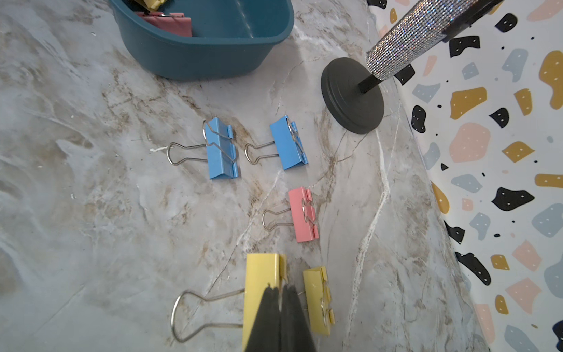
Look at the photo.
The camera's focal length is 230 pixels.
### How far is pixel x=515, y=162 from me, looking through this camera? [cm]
~32.9 cm.

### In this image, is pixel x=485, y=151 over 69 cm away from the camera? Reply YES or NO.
NO.

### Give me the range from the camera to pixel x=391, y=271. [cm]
~29.5 cm.

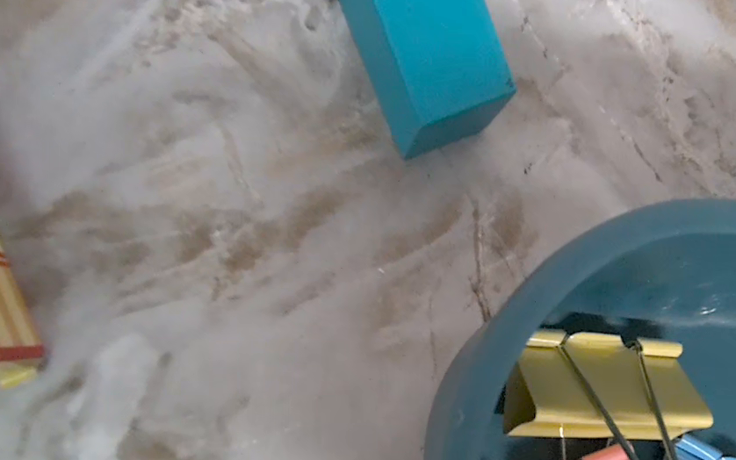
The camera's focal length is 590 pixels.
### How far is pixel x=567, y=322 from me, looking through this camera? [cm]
~15.1 cm.

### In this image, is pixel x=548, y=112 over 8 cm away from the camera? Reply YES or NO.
YES.

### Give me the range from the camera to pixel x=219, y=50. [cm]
~15.8 cm.

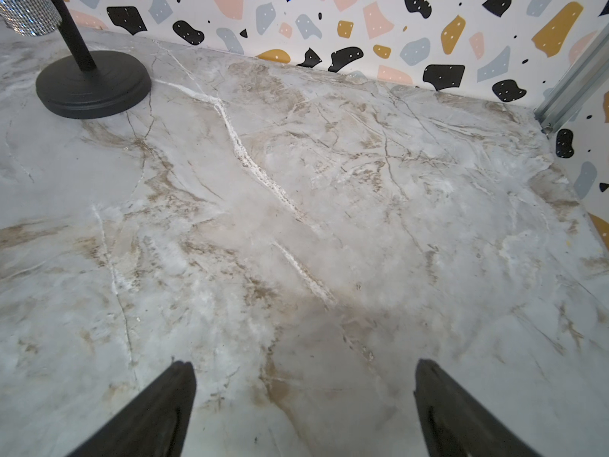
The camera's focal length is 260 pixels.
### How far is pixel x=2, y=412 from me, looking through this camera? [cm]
~14.5 cm.

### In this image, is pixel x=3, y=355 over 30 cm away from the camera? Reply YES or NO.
NO.

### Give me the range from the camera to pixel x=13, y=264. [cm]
~18.9 cm.

